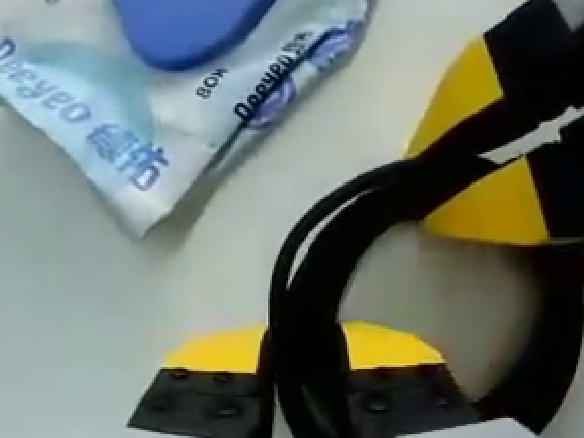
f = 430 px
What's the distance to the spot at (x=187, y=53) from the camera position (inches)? 5.4 in
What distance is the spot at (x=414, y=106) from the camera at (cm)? 14.2 cm
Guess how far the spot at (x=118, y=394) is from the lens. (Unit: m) 0.133 m
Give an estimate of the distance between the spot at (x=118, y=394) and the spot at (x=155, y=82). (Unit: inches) 4.4 in
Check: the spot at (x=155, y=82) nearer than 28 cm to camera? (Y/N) Y
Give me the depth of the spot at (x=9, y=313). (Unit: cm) 13.8 cm
